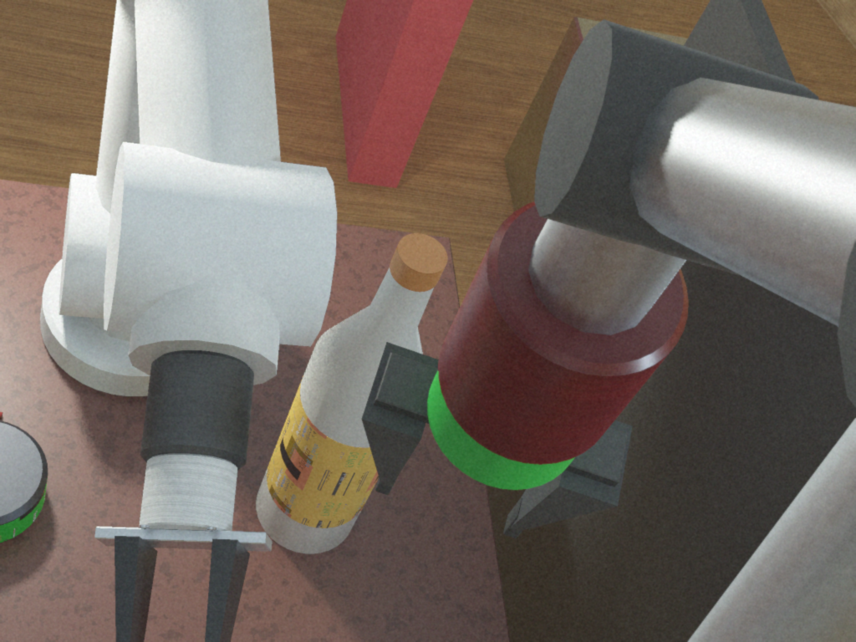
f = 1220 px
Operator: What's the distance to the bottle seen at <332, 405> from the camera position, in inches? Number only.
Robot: 30.1
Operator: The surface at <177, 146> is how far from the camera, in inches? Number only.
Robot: 26.2
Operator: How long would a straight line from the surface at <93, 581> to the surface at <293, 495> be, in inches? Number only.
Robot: 5.9
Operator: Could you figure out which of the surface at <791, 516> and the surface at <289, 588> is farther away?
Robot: surface at <289, 588>
